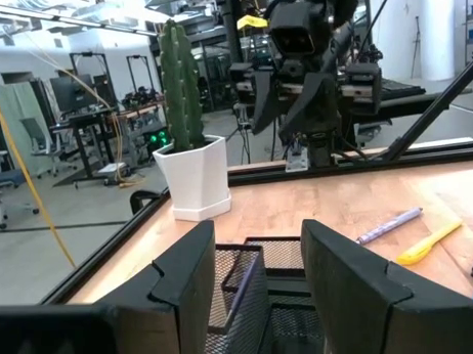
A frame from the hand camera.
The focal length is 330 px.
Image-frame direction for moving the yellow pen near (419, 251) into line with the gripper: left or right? Left
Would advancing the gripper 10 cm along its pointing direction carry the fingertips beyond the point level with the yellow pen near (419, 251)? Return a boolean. False
